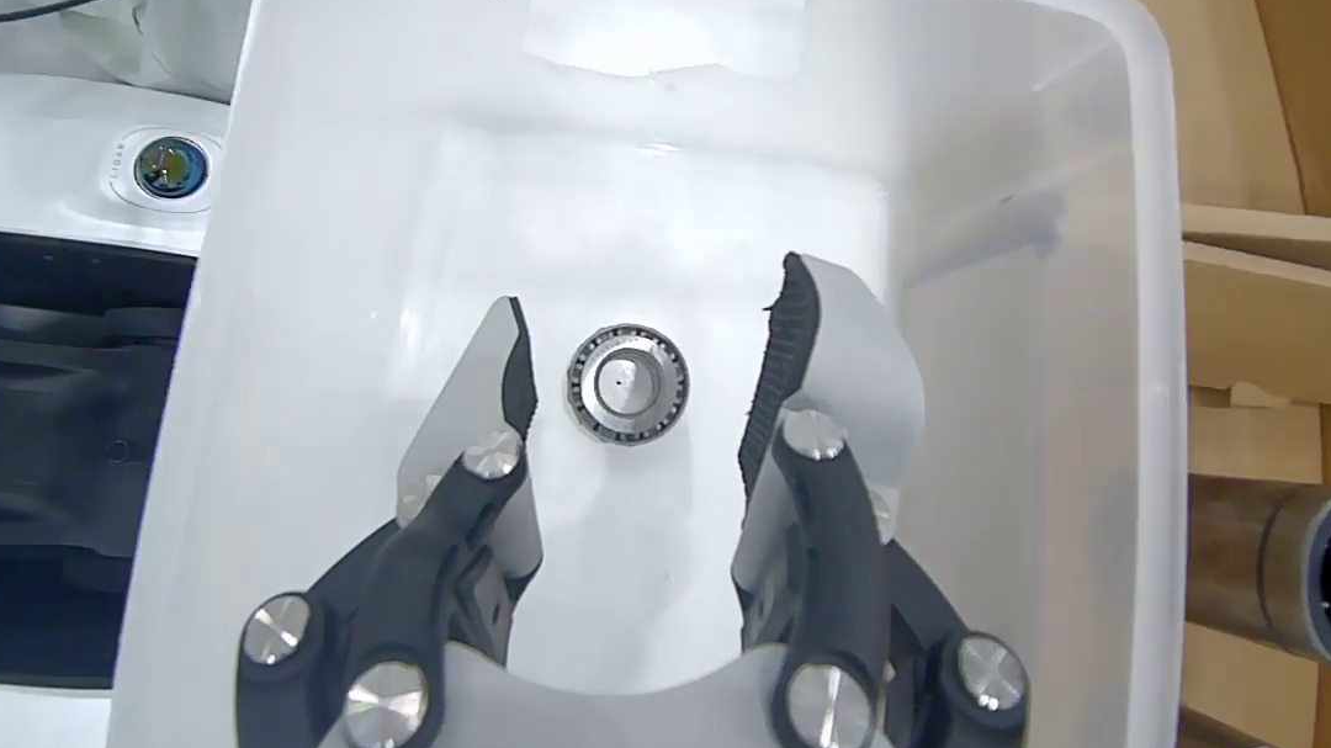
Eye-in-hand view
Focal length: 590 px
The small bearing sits nineteen centimetres from the camera.
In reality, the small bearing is four centimetres wide.
